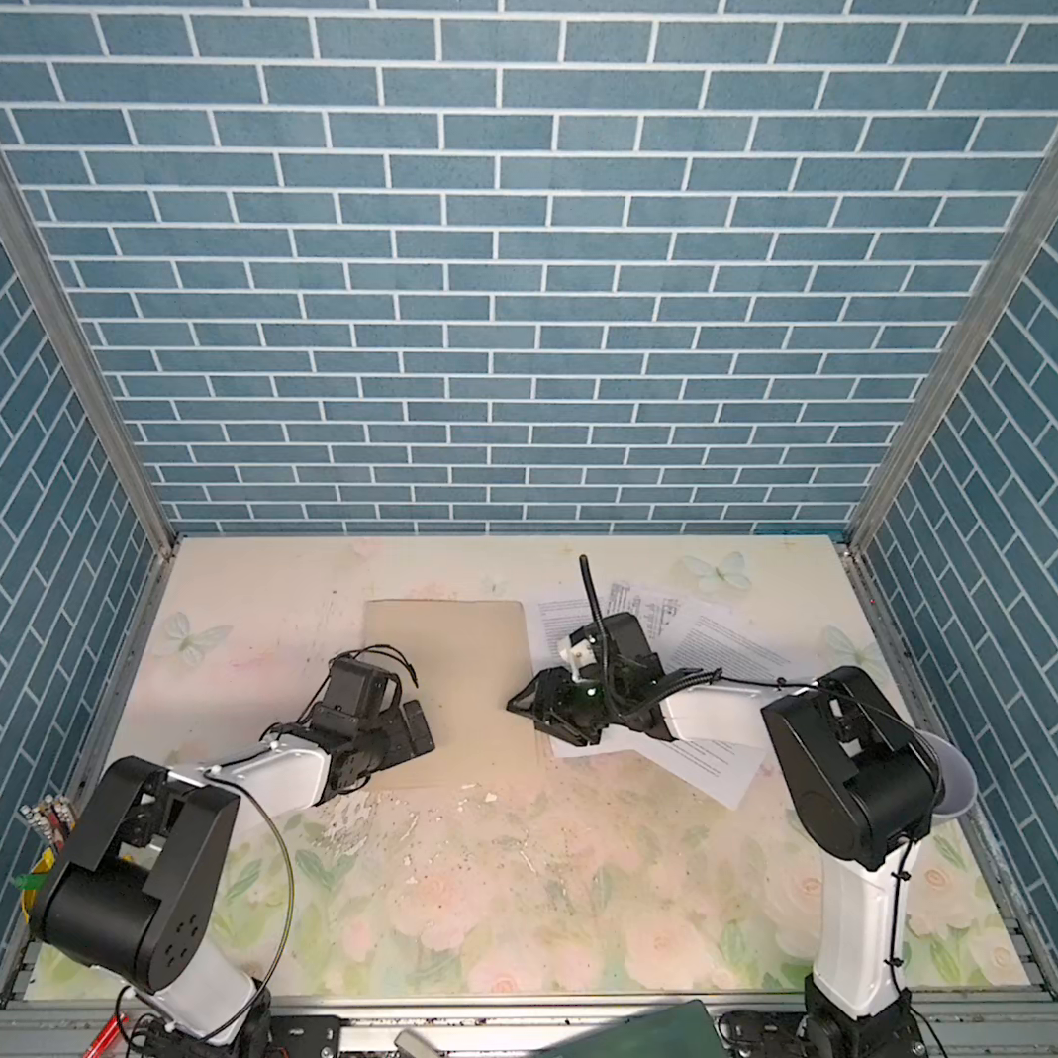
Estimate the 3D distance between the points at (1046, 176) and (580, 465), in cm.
65.2
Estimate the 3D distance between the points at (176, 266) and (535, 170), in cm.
46.3
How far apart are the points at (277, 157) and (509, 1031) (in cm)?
100.5
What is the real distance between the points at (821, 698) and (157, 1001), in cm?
56.7
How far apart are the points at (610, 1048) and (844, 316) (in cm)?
94.4
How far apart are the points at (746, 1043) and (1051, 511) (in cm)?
69.9
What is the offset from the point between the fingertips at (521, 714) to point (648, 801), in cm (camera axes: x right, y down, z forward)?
16.3, 10.5, -4.7
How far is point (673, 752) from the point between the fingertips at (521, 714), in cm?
21.1
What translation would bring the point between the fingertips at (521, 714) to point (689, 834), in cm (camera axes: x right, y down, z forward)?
20.6, 13.9, -7.8
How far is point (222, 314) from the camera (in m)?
0.97
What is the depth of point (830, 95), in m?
0.78
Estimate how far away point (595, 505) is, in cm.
123.8
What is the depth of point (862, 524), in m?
1.24
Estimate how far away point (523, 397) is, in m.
1.07
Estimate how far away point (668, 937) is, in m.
0.83
